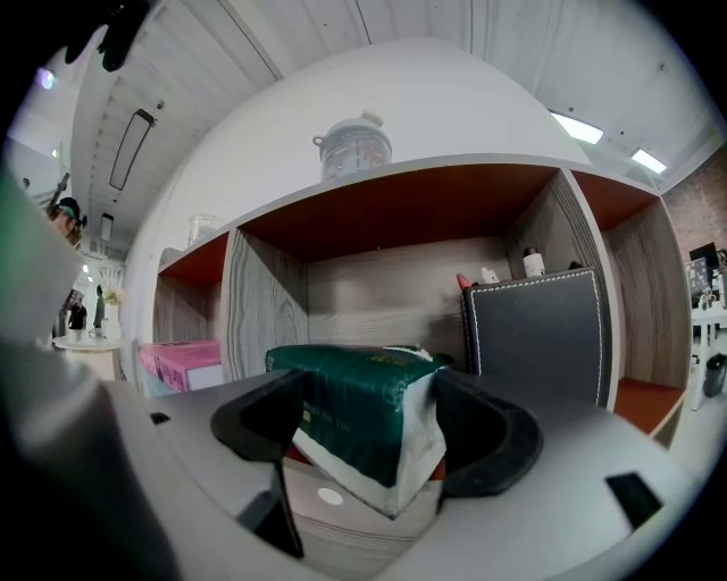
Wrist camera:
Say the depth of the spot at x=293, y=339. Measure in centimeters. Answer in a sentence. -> The depth of the spot at x=293, y=339 is 21.7 cm.
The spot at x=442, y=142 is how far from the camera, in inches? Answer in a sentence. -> The depth of the spot at x=442, y=142 is 9.6 in.
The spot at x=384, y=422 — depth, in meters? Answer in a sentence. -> The spot at x=384, y=422 has a depth from the camera of 0.085 m.
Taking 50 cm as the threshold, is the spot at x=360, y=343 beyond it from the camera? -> No
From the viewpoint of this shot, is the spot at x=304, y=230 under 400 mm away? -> Yes
